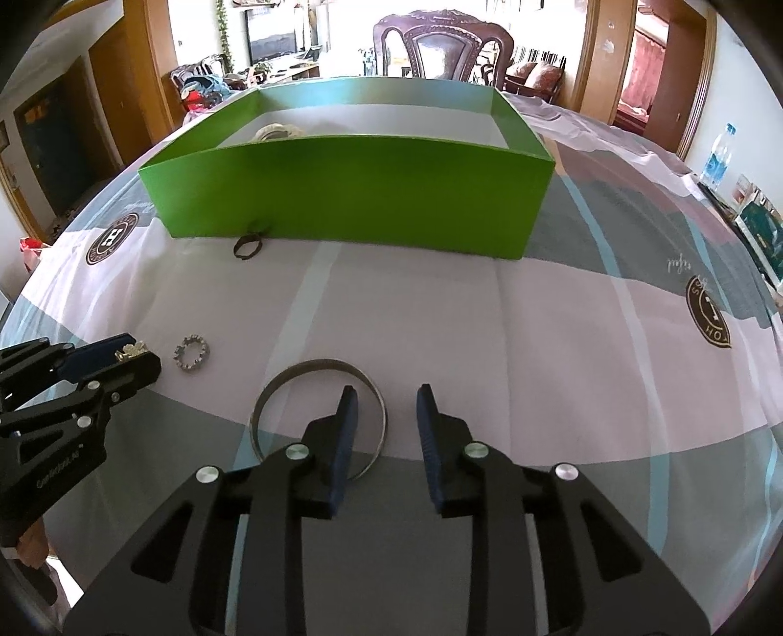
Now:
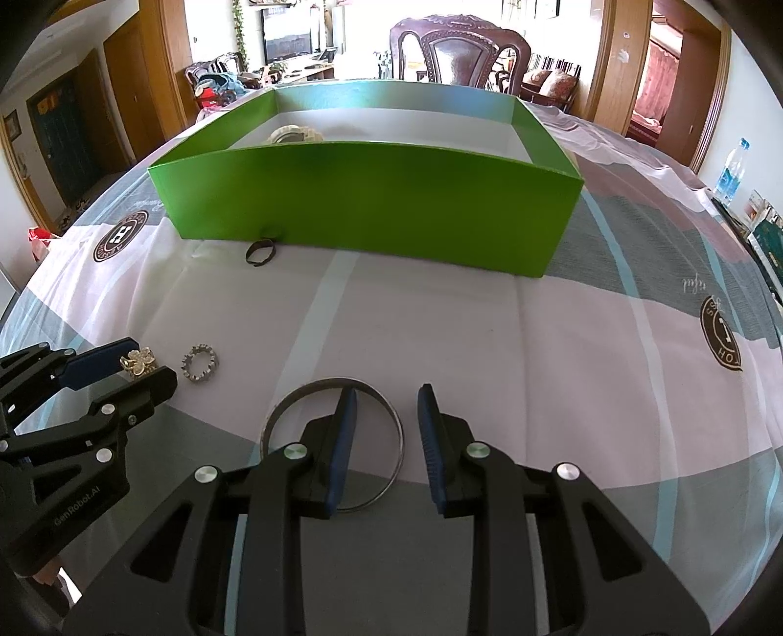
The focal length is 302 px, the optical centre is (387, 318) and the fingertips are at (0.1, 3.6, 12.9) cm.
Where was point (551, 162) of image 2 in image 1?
[524, 147]
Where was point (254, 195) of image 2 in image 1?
[241, 191]
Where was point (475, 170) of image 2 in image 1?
[453, 158]
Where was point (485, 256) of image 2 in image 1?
[464, 240]
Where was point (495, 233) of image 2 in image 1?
[472, 217]
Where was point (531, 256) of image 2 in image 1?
[508, 238]
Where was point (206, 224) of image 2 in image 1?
[195, 222]
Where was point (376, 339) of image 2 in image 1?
[360, 321]
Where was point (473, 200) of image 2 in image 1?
[450, 185]
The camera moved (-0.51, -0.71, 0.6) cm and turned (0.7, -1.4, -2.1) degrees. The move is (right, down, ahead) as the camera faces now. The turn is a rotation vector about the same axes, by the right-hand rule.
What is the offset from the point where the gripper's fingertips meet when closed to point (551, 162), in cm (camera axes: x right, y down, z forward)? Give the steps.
Same point in image 1: (524, 147)
Lens distortion: too large to triangulate
Depth by eye: about 15.3 cm
Right of the camera: about 10.5 cm
Down from the camera: about -10.0 cm
From the fingertips = (right, down, depth) - fingertips = (10.5, -10.0, 15.3) - (0.1, 3.6, 12.9) = (10.4, -13.6, 2.4) cm
Between the fingers? no
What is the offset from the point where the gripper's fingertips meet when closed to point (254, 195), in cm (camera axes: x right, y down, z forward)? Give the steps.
Same point in image 1: (241, 191)
Lens distortion: too large to triangulate
Depth by eye: about 15.9 cm
Right of the camera: about -8.1 cm
Down from the camera: about -7.4 cm
From the fingertips = (right, down, depth) - fingertips = (-8.1, -7.4, 15.9) - (0.1, 3.6, 12.9) = (-8.2, -11.0, 3.0) cm
Between the fingers? no
